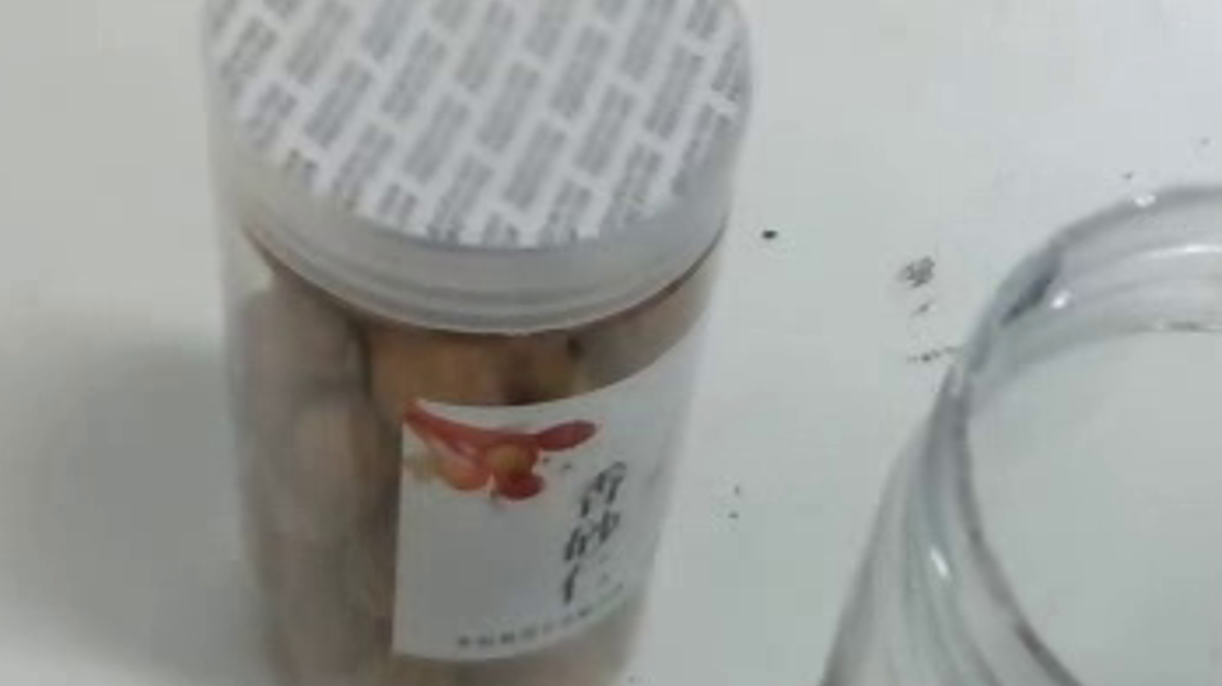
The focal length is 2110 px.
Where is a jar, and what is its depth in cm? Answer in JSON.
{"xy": [481, 71], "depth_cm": 24.7}
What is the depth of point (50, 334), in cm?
36.2
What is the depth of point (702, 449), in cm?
37.2
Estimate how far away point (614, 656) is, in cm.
33.2
